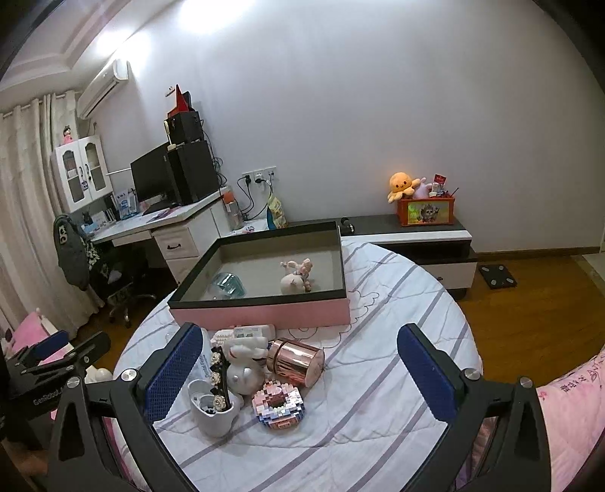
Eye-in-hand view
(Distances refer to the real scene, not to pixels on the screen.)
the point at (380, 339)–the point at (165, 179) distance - 68 inches.
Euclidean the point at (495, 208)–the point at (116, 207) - 132 inches.
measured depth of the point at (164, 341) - 13 inches.
